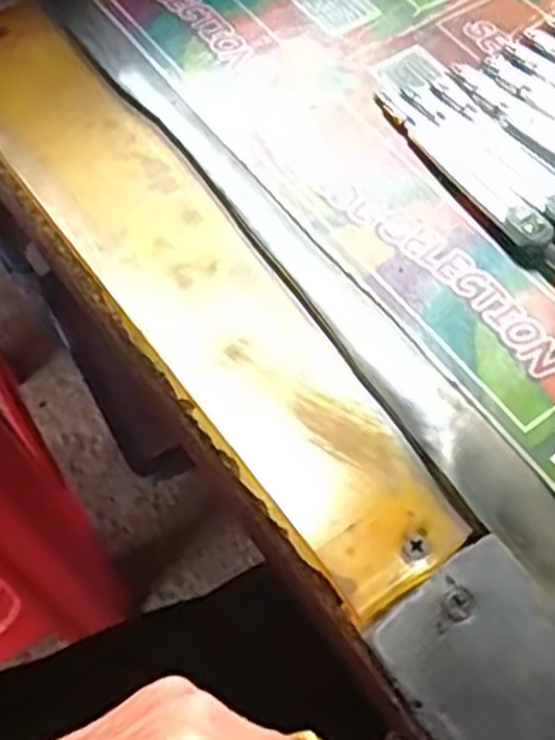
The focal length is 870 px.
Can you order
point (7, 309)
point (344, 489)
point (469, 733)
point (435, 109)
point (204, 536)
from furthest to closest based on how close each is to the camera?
point (7, 309) > point (204, 536) > point (435, 109) > point (344, 489) > point (469, 733)

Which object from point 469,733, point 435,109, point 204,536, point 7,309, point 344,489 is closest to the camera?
point 469,733

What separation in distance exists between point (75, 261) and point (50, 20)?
126 mm

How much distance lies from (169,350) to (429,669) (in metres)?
0.125

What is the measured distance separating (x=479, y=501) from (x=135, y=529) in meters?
0.719

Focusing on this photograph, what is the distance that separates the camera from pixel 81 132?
336 millimetres

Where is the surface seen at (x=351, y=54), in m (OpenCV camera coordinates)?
(0.032, -0.134, 0.359)

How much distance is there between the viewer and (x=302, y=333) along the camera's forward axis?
0.290 m

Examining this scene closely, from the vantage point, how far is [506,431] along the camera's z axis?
271mm

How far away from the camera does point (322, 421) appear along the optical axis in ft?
0.904

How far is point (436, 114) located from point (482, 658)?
20.7 cm

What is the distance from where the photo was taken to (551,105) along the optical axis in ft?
1.107

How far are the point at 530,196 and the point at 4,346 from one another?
0.853 m

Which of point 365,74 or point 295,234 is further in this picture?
point 365,74

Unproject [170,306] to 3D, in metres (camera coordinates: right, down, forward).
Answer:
(-0.036, -0.021, 0.294)

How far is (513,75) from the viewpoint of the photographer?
34.7cm

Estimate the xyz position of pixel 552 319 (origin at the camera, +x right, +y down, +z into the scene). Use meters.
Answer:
(0.096, -0.017, 0.297)

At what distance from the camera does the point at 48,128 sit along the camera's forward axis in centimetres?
33.7

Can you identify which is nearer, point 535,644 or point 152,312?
point 535,644

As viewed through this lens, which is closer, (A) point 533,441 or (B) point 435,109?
(A) point 533,441

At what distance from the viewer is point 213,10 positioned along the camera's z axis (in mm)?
368

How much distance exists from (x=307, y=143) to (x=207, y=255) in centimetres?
6.7

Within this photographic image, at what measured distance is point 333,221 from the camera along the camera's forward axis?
0.313 meters
